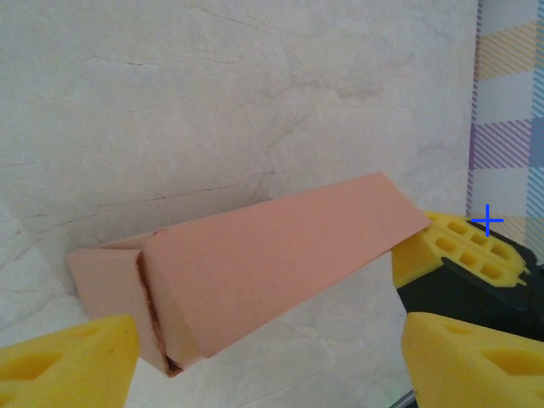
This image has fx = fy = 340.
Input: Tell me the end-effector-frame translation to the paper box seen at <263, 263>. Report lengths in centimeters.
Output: 0 to the left, 0 up, 3 forward
